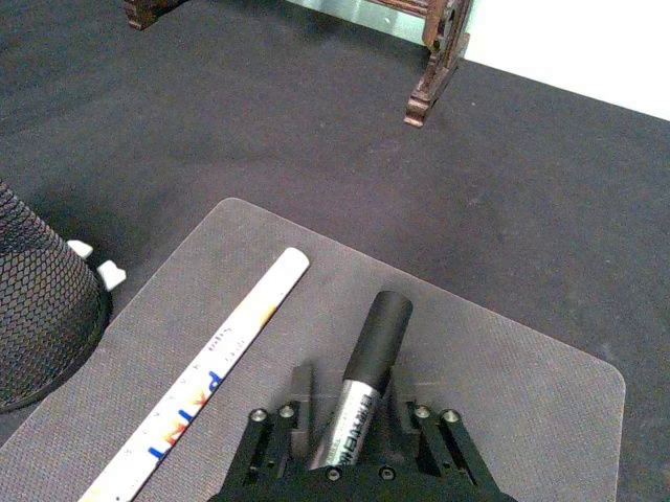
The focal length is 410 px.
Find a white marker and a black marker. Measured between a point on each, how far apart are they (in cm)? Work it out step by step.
White marker: pixel (119, 481), depth ≈ 15.0 cm
Black marker: pixel (373, 358), depth ≈ 17.5 cm
Gap across the image ≈ 10.3 cm
Depth gap = 17.5 − 15.0 = 2.5 cm
Distance = √(gap across the image² + depth gap²) = √(10.3² + 2.5²) = 10.6 cm
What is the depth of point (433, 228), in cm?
23.6
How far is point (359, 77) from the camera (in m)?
0.315
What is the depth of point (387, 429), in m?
0.180
